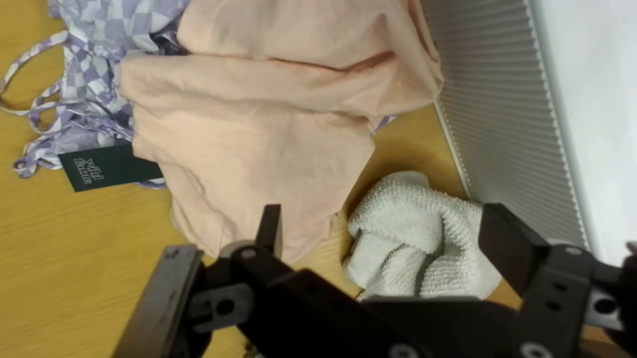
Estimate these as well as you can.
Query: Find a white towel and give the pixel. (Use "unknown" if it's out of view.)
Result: <422, 238>
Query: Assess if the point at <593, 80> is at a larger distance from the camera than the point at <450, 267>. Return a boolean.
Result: false
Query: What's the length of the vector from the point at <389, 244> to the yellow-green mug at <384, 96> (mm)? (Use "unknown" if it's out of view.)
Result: unknown
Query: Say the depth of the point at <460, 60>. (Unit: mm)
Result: 267 millimetres
